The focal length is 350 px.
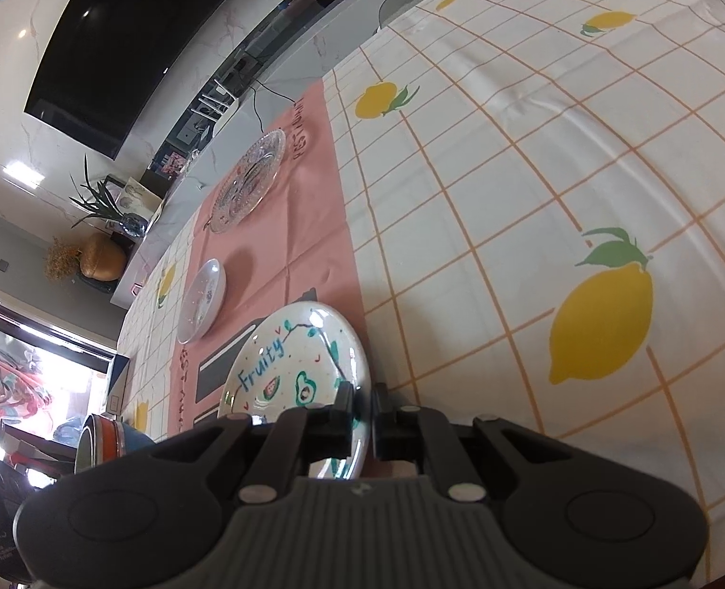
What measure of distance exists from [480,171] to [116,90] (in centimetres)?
177.2

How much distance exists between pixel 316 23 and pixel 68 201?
1753mm

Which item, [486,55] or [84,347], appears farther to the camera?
[84,347]

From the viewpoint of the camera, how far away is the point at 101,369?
209.8cm

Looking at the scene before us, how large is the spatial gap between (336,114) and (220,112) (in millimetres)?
1422

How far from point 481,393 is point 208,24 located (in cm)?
170.7

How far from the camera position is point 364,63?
34.8 centimetres

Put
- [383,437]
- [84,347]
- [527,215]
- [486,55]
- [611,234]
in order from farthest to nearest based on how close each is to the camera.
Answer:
[84,347]
[486,55]
[527,215]
[611,234]
[383,437]

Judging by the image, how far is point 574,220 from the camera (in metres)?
0.131

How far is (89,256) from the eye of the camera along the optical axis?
1.753m

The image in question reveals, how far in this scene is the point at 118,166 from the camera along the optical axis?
5.077 feet

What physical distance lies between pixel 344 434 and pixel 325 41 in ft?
4.667

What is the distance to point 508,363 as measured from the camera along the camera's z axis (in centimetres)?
13.0

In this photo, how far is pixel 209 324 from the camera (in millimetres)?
318

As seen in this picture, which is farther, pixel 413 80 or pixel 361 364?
pixel 413 80

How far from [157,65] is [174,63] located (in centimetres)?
10.3

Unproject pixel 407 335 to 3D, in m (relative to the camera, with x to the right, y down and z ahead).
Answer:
(0.022, 0.020, 0.169)

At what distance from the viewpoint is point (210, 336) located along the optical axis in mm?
323

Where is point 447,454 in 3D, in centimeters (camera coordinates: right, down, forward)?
(1.8, 3.4, 6.9)

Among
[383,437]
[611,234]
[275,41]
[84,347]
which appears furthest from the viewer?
[84,347]

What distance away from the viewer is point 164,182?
1728 millimetres

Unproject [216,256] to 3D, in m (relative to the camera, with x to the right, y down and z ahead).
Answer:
(-0.172, -0.045, 0.393)

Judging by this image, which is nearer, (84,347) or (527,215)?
(527,215)
